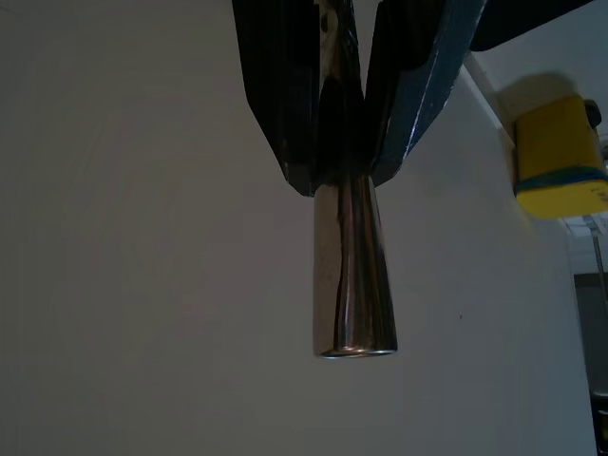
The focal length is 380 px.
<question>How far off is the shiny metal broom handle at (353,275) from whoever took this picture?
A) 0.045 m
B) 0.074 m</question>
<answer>B</answer>
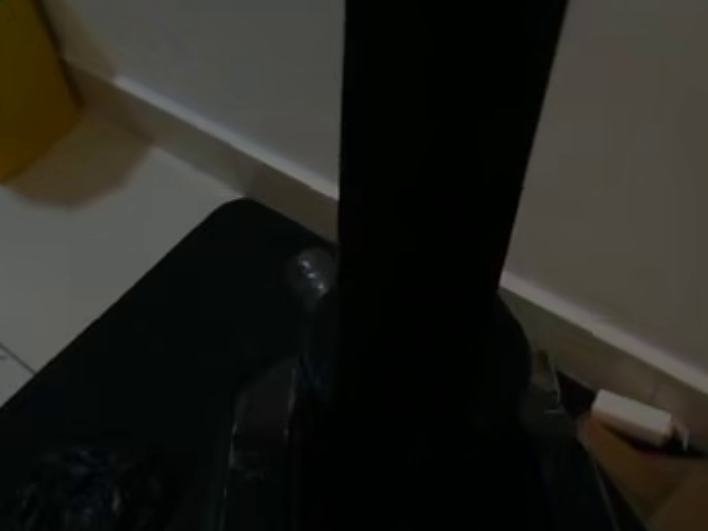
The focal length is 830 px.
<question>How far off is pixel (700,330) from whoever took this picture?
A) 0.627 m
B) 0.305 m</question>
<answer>A</answer>
